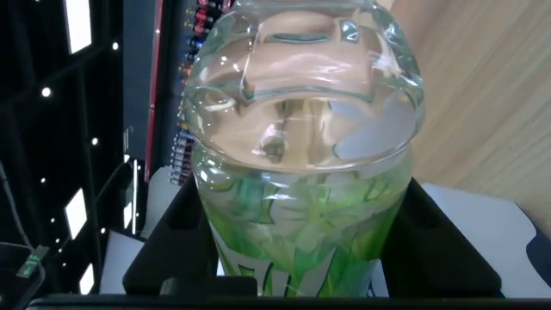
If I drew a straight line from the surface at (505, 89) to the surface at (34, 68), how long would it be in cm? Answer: 314cm.
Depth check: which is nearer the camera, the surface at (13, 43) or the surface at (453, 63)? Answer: The surface at (453, 63).
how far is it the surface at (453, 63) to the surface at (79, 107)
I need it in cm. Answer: 347cm.
